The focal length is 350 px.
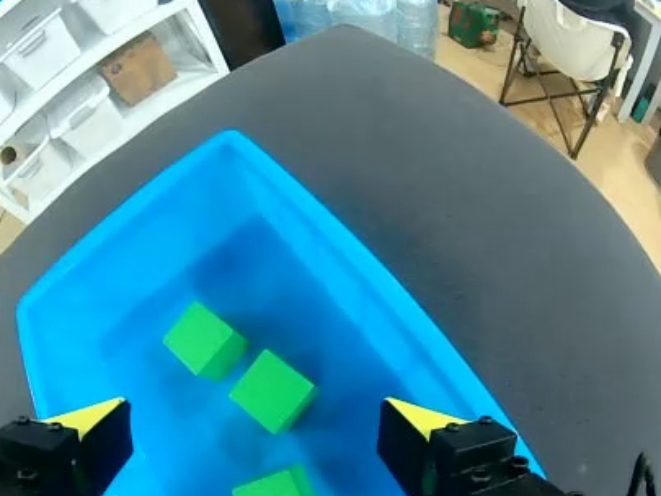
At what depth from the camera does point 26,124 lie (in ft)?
2.928

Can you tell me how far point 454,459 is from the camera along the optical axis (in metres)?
0.065

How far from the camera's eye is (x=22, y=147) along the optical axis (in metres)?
0.893

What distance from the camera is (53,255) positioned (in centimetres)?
24.8

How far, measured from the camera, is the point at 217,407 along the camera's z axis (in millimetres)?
171

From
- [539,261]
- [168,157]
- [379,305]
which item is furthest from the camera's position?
[168,157]

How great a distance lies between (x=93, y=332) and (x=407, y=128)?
275 millimetres

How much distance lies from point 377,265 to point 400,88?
22.0 cm

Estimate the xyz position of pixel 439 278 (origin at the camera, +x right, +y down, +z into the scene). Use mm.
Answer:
(66, 17, 199)

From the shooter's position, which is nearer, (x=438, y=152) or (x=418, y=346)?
(x=418, y=346)

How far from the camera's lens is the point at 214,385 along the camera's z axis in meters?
0.176

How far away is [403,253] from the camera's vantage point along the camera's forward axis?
20.9cm

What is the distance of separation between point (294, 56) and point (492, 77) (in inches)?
54.65

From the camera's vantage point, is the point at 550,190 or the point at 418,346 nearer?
the point at 418,346

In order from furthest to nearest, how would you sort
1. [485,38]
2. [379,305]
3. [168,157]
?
[485,38] > [168,157] > [379,305]

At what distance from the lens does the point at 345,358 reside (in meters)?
0.178

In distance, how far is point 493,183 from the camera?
8.96 inches

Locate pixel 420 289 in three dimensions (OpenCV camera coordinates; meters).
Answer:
(0.053, 0.023, 0.197)

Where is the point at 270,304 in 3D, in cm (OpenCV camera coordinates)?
(-3.5, 3.3, 19.7)

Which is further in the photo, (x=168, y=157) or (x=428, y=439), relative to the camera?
(x=168, y=157)

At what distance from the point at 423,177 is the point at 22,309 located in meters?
0.273

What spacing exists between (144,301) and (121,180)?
145mm

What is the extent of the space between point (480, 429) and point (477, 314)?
121 millimetres
